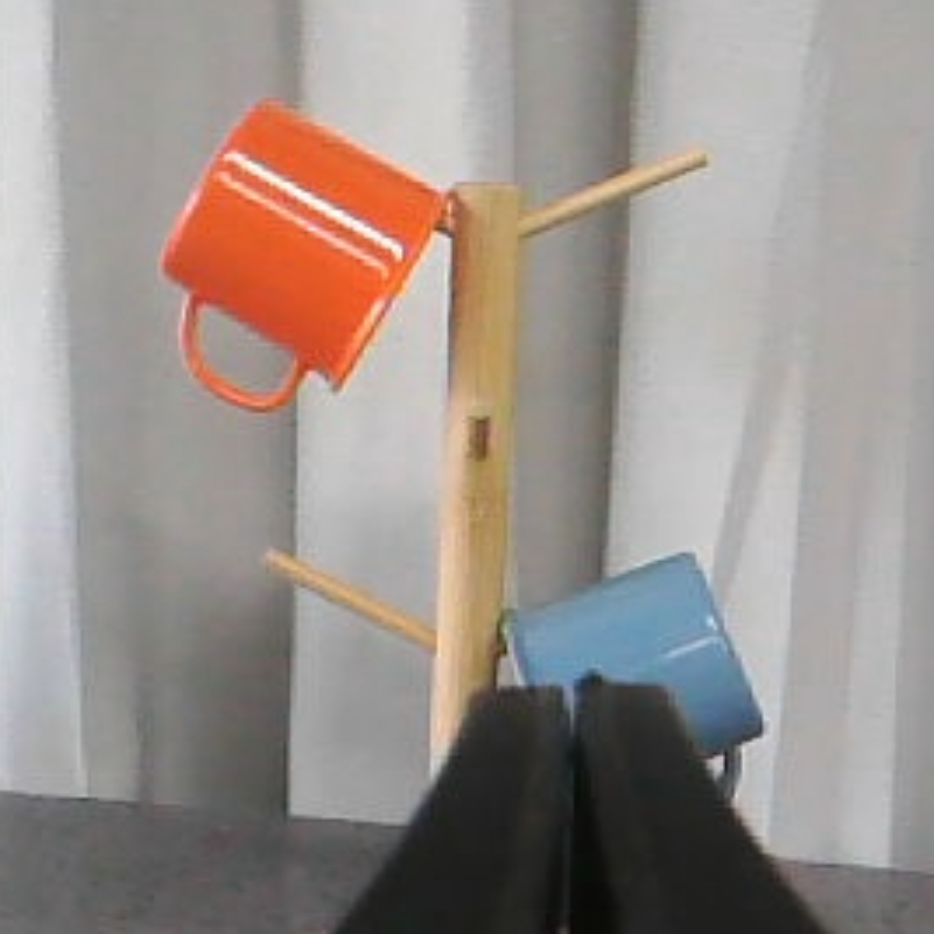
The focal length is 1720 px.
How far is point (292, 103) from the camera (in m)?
0.70
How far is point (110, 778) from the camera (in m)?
0.75
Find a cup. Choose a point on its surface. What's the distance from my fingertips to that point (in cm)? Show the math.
Where the fingertips would meet: at (606, 865), depth ≈ 11.7 cm
Cup: at (306, 232), depth ≈ 49.8 cm
Forward = object depth - fingertip depth = 49.8 - 11.7 = 38.1 cm
Right of the fingertips ≈ -7.7 cm
Down from the fingertips ≈ -7.8 cm
Distance = √(forward² + right² + down²) = √(38.1² + (-7.7)² + (-7.8)²) = 39.6 cm
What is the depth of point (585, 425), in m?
0.72
